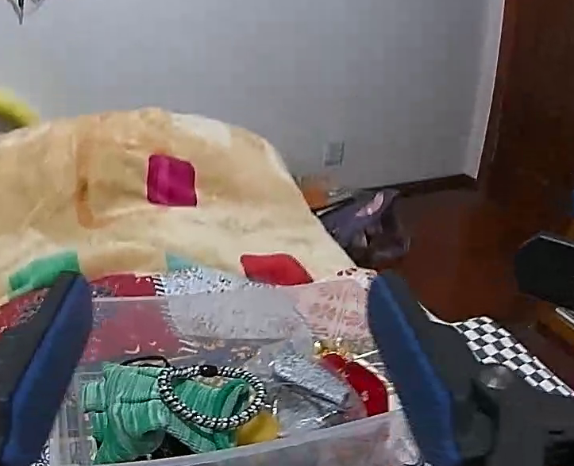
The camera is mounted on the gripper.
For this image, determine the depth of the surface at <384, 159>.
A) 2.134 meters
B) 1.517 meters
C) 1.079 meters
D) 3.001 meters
A) 2.134 meters
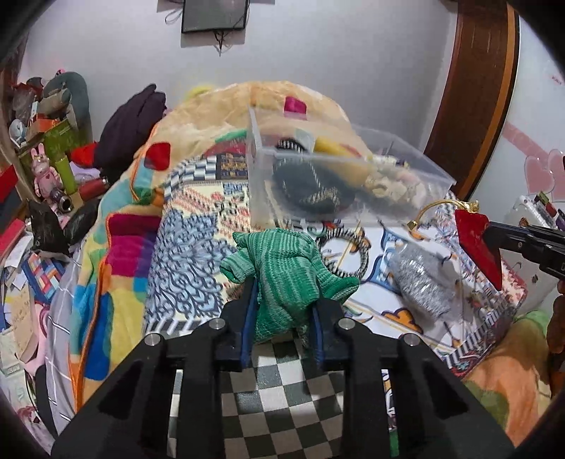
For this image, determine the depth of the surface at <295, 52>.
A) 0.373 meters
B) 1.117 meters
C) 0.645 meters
B) 1.117 meters
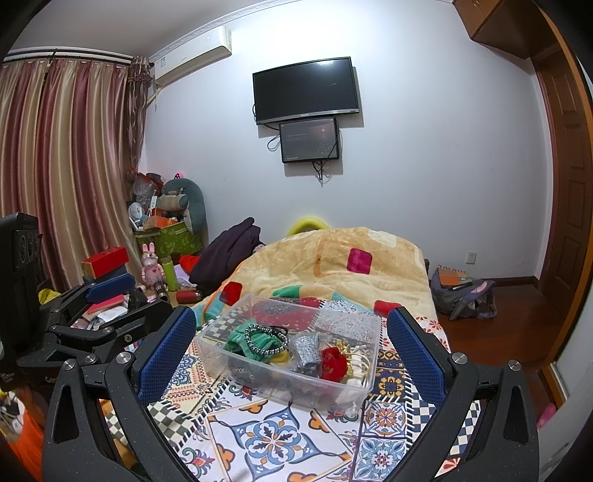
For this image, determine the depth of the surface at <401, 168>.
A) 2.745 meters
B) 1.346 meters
B) 1.346 meters
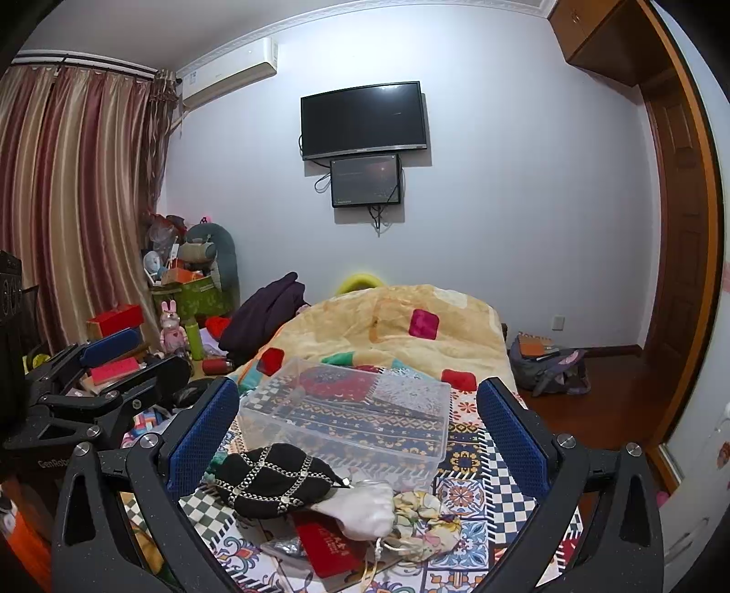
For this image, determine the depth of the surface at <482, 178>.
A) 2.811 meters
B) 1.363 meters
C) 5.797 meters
B) 1.363 meters
